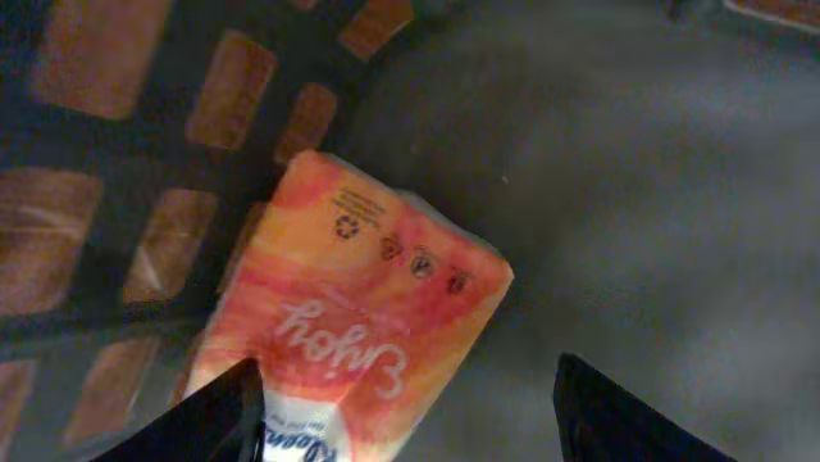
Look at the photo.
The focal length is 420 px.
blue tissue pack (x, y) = Not in frame.
